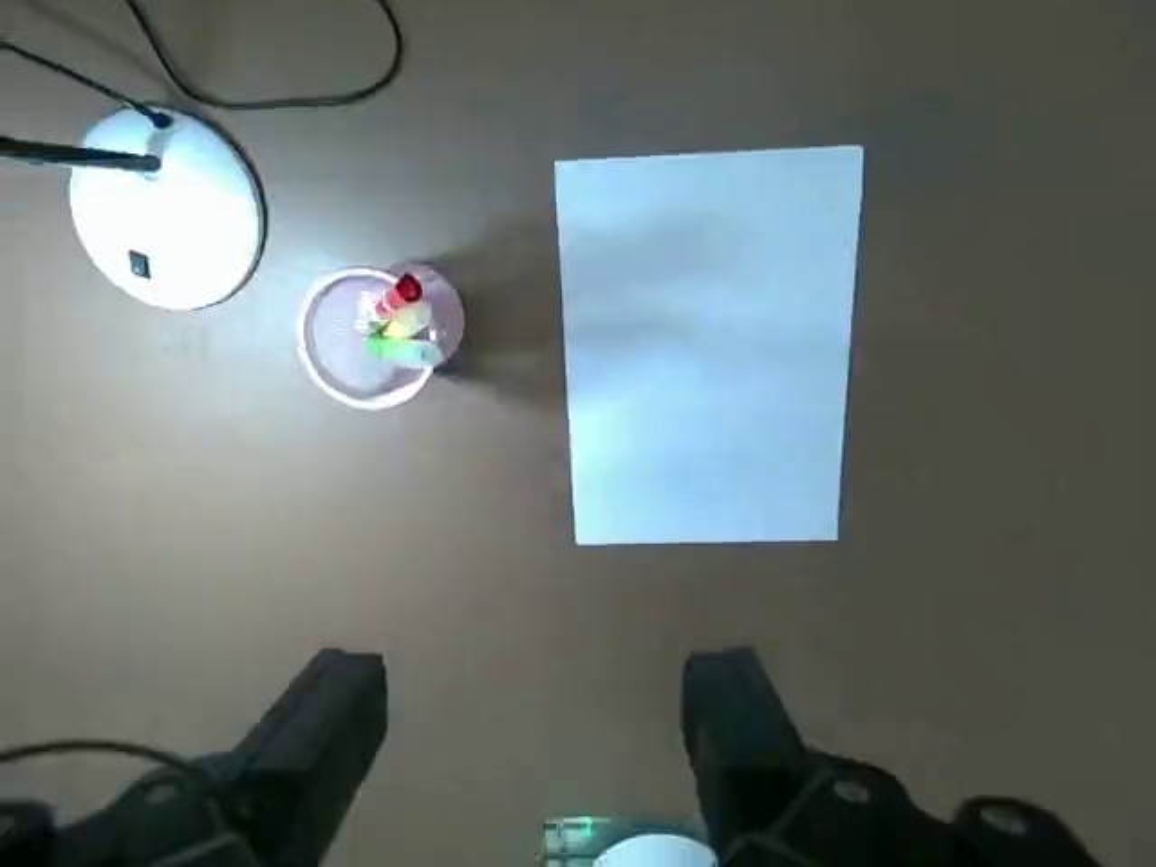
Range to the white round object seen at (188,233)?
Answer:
49.5 cm
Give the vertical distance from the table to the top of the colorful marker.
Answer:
12.9 cm
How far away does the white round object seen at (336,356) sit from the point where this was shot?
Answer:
47.5 cm
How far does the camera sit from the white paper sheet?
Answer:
51.4 cm
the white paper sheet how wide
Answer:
21.2 cm
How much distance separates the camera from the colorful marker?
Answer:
39.7 cm
